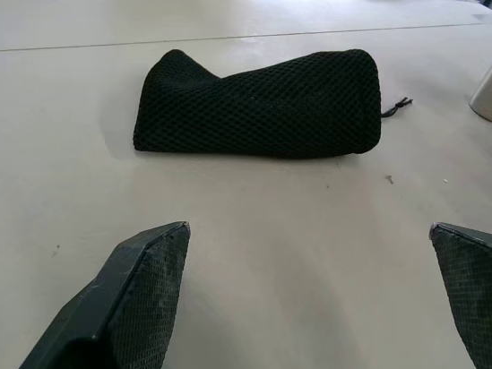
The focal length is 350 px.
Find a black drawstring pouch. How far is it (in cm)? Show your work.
Location: (311, 107)
Endpoints: (140, 104), (379, 103)
Span in pixels = √((379 − 140)² + (104 − 103)²) = 239 px
Real span ≈ 14.1 cm
Distance from the camera = focal length × real span ÷ span in pixels = 350 × 14.1 ÷ 239 = 20.6 cm
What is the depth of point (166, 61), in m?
0.220
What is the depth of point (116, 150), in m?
0.184
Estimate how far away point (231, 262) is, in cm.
15.8
